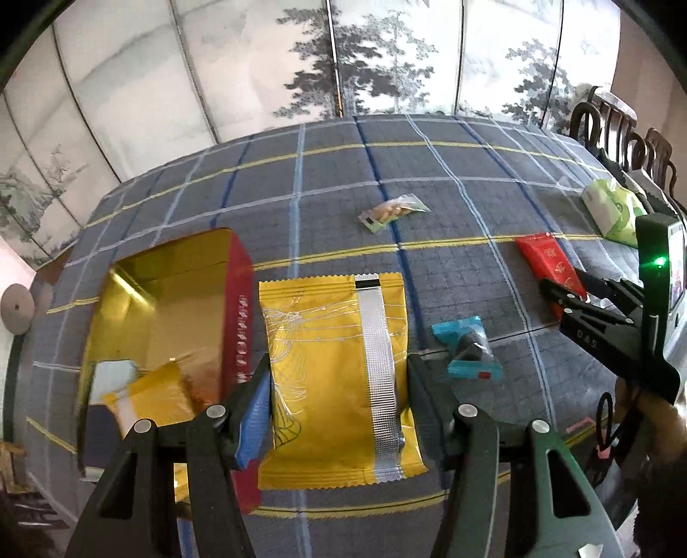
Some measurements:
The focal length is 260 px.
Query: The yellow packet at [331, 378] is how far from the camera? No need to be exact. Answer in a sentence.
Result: The yellow packet at [331, 378] is at a depth of 10 cm.
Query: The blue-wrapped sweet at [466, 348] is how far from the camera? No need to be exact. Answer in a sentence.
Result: Relative to the camera, the blue-wrapped sweet at [466, 348] sits at a depth of 17 cm.
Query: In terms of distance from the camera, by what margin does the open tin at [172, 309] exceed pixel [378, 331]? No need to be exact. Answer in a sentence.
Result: The distance from the camera to the open tin at [172, 309] minus the distance to pixel [378, 331] comes out to 12 cm.
